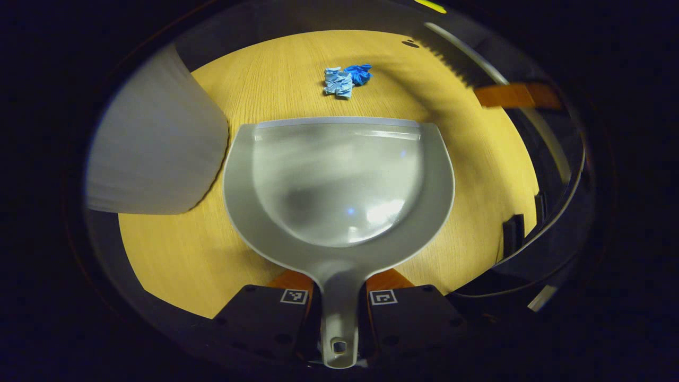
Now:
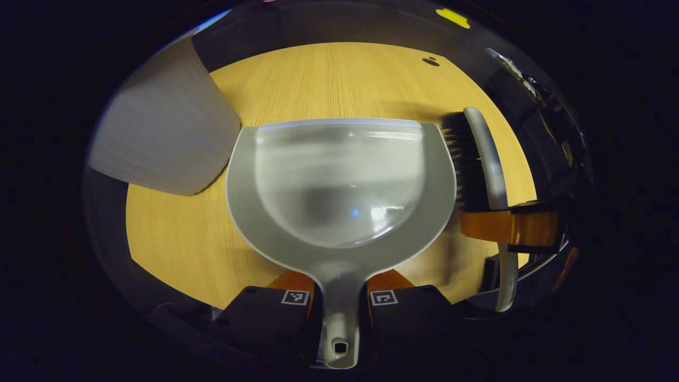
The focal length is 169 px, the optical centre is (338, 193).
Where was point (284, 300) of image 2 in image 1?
on the gripper
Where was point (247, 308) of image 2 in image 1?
on the gripper
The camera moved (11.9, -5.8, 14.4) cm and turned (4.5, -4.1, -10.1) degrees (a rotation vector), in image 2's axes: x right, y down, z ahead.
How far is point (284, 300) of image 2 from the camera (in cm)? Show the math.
Match in image 1: it moves with the camera, so can't triangulate
Depth by eye ≈ 6.5 cm
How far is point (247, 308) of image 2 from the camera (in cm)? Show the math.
Match in image 1: it moves with the camera, so can't triangulate
Depth by eye ≈ 5.4 cm
